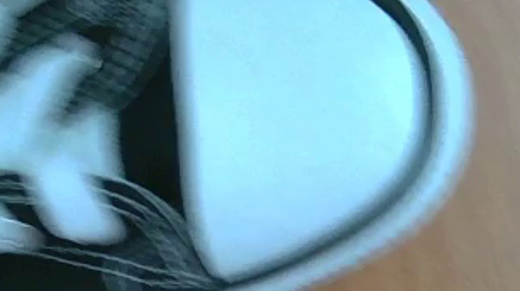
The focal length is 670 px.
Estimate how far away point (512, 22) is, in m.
0.162
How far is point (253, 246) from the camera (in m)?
0.131
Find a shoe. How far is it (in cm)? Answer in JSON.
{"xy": [146, 120], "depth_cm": 13.0}
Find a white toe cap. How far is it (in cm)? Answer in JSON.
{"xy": [300, 90], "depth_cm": 12.5}
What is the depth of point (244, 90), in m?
0.126
